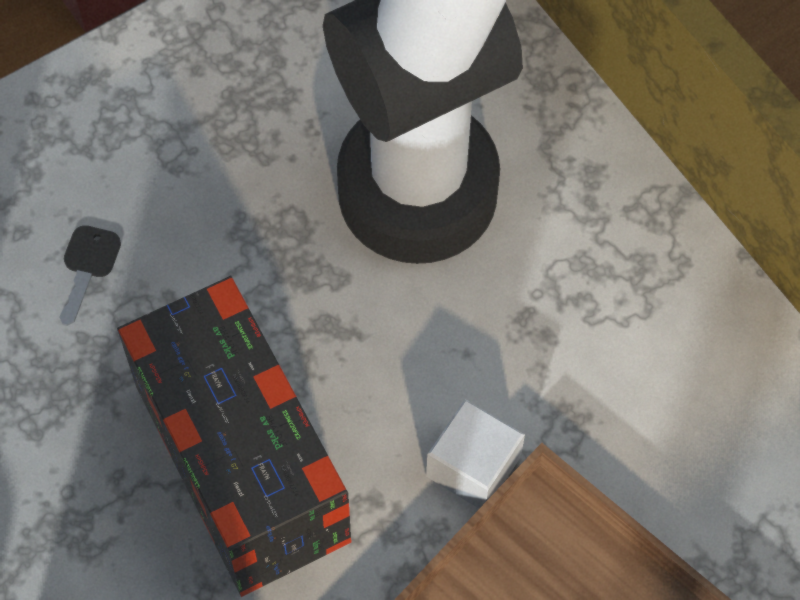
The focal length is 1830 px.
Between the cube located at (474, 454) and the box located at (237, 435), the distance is 0.120 m.
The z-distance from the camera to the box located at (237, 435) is 0.855 m.
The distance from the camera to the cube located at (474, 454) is 0.896 m.
